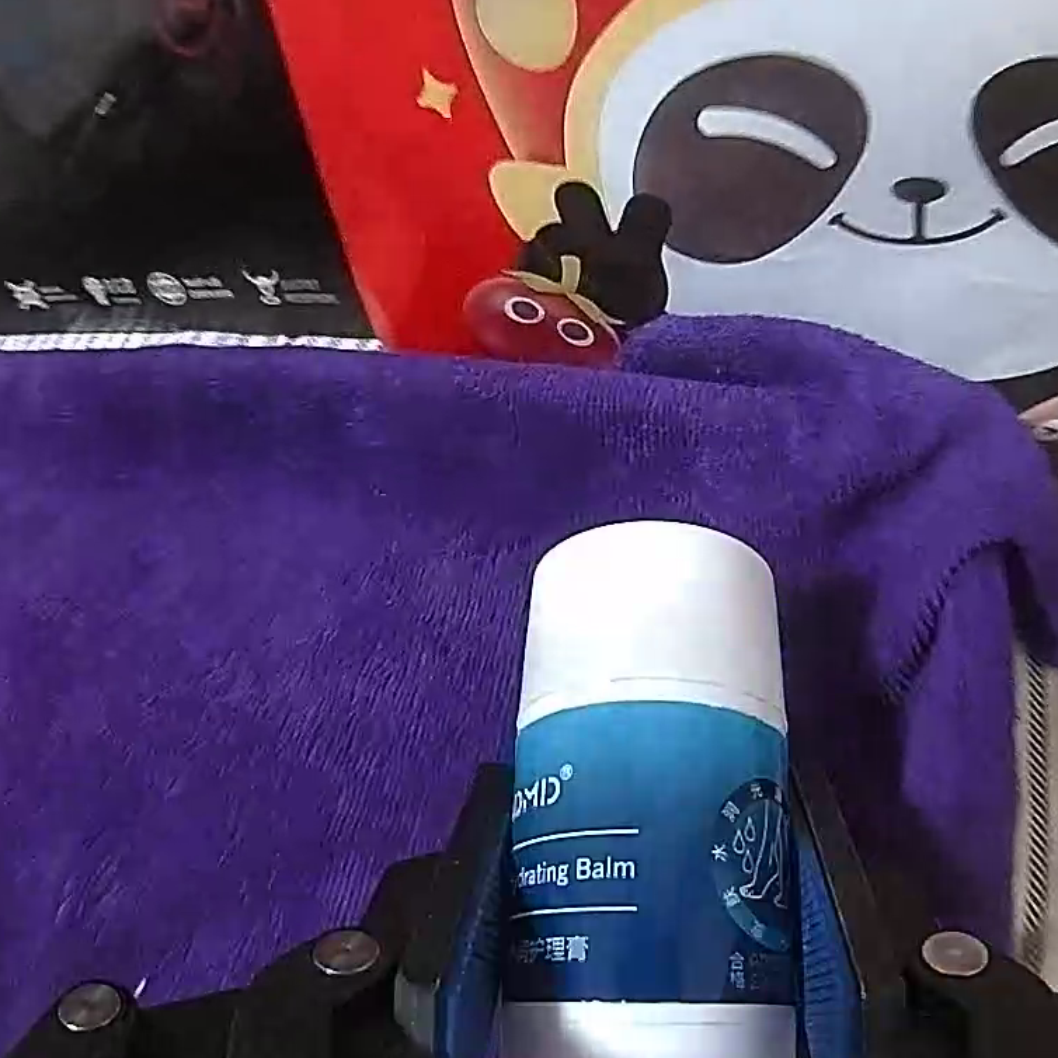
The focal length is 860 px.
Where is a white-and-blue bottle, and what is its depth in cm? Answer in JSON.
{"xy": [651, 859], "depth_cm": 8.9}
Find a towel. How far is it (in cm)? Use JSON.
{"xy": [52, 670], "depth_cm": 15.5}
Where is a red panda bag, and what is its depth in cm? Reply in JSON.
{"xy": [1050, 4], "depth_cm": 9.6}
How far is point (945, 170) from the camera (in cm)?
12.3
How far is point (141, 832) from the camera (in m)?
0.137
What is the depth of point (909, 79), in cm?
11.2
